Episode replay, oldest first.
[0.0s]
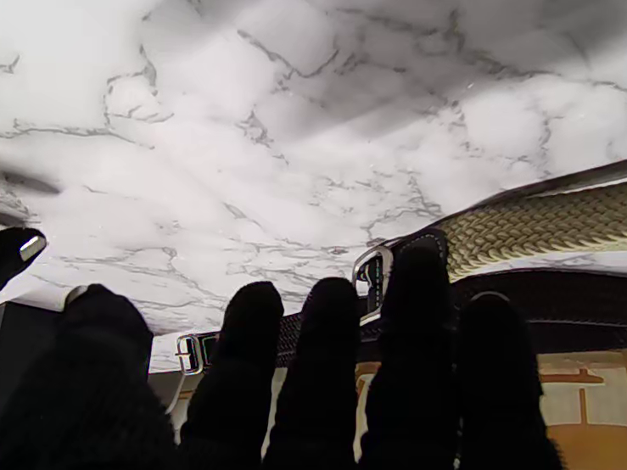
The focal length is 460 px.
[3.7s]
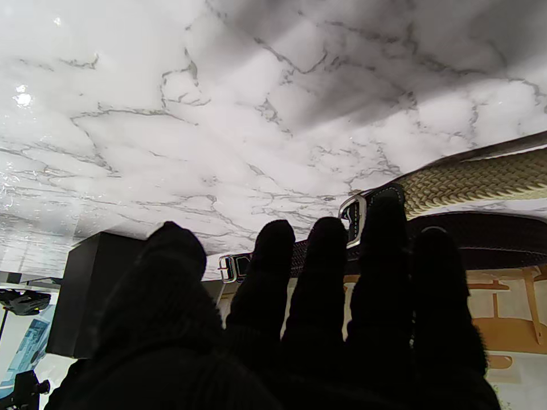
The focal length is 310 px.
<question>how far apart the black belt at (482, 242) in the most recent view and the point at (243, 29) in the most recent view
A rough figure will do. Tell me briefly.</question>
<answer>Estimated: 25 cm.</answer>
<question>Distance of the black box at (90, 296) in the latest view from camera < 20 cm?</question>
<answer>No.</answer>
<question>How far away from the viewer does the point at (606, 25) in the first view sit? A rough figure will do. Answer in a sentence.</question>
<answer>The depth is 13 cm.</answer>
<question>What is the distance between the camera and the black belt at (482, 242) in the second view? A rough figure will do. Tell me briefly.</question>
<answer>About 25 cm from the camera.</answer>
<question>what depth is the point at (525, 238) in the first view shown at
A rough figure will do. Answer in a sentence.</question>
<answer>It's 20 cm away.</answer>
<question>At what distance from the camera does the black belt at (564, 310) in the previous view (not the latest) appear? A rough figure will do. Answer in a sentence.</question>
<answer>It's about 28 cm away.</answer>
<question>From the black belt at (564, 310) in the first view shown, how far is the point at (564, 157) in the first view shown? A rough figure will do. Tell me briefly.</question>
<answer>About 13 cm, straight-line.</answer>
